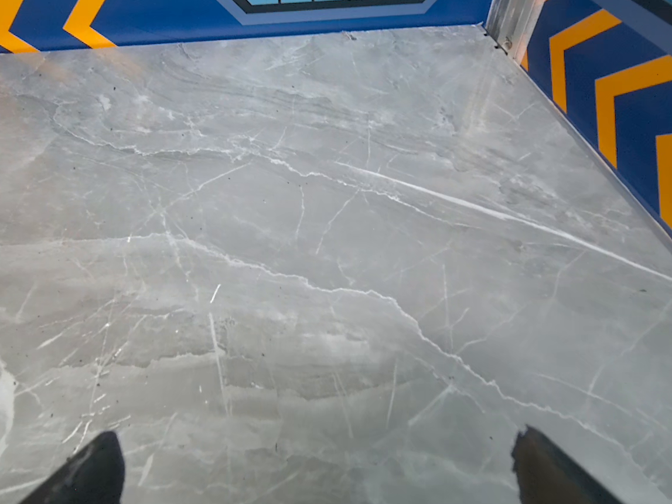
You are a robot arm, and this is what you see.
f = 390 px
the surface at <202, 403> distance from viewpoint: 19 cm.
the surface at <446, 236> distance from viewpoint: 25 cm.
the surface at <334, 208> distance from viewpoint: 26 cm.
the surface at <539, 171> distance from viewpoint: 29 cm.
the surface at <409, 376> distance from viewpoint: 20 cm.
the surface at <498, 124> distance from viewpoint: 32 cm.
